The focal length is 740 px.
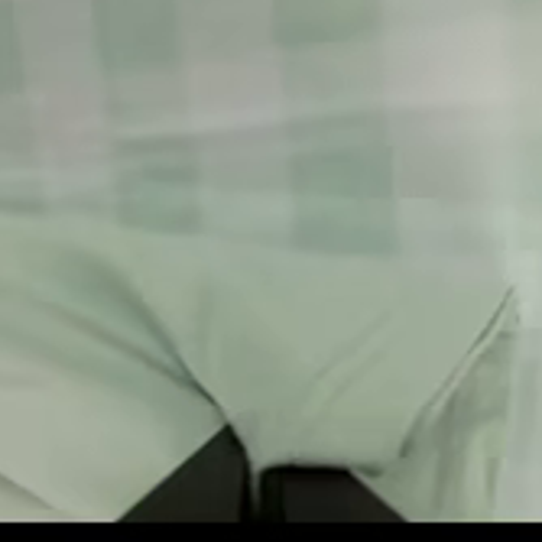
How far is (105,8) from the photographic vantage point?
0.303m

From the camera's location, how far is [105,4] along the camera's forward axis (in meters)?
0.302

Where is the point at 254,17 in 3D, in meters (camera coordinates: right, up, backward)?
(-0.006, 0.095, -0.281)

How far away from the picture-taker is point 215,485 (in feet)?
0.479

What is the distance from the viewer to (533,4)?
245mm

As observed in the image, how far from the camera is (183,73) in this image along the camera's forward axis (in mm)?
297

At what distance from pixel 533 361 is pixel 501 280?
0.032m

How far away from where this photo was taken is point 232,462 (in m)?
0.158

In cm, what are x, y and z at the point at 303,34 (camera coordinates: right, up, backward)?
(1.2, 8.7, -27.5)

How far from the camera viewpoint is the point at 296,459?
161 mm

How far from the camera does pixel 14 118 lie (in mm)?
337

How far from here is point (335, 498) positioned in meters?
0.140

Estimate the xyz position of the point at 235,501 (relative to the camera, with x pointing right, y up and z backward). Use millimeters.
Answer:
(-7, -46, -147)
